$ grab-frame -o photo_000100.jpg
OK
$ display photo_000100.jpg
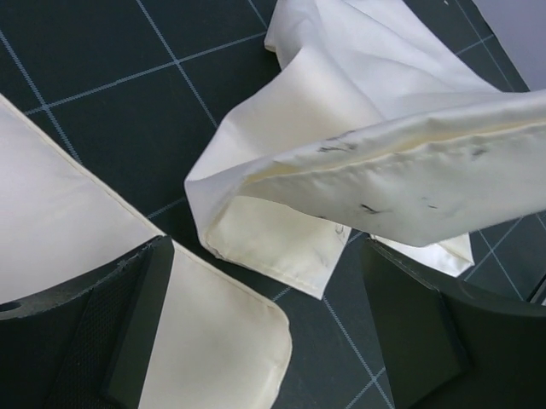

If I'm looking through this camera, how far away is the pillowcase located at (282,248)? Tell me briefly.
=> 26.7cm or so.
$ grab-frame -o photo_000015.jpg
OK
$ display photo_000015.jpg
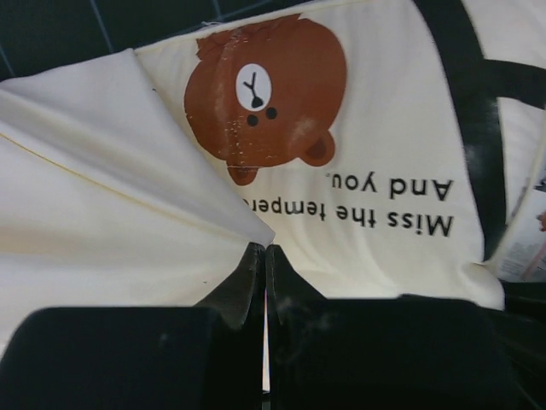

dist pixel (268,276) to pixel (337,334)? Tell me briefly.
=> Close to 6.9cm.
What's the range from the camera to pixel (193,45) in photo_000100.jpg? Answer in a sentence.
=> Pixel (193,45) in photo_000100.jpg sits about 29.8cm away.
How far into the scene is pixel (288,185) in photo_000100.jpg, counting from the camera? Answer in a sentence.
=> It's about 13.6cm away.
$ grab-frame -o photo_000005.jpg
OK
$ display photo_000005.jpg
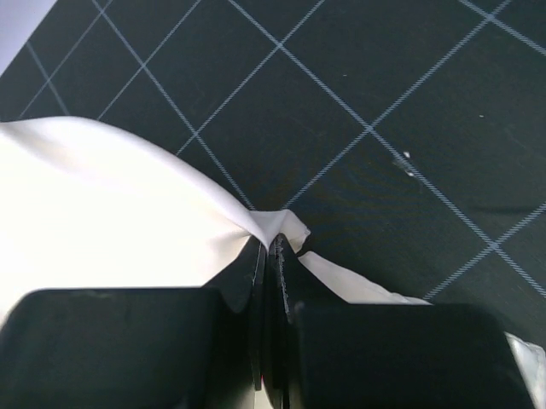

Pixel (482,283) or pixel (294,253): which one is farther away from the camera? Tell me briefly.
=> Farther: pixel (482,283)
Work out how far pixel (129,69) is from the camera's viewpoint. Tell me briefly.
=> Maybe 34.0cm.
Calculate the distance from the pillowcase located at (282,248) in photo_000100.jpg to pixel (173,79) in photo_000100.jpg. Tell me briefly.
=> Estimated: 16.9cm.
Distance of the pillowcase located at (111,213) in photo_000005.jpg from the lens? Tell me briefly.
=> About 21.8cm.
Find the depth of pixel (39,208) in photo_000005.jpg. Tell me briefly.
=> Looks like 22.6cm.
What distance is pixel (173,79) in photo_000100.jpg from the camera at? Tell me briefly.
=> Around 28.4cm.
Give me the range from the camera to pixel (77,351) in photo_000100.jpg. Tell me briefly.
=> Roughly 7.6cm from the viewpoint.
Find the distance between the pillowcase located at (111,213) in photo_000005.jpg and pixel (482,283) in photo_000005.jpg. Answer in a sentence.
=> It's about 23.5cm.
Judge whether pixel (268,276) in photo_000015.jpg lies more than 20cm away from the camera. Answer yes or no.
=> no
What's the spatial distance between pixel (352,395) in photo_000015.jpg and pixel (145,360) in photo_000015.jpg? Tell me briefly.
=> About 1.8cm.
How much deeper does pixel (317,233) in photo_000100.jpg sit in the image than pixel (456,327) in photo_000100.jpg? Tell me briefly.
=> Roughly 20.3cm farther from the camera.
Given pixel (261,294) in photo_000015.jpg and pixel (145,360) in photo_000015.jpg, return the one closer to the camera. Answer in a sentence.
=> Pixel (145,360) in photo_000015.jpg is nearer the lens.
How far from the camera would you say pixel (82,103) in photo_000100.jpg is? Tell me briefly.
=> 25.3cm or so.
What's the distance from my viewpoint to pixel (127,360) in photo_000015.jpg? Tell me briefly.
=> Close to 3.0cm.
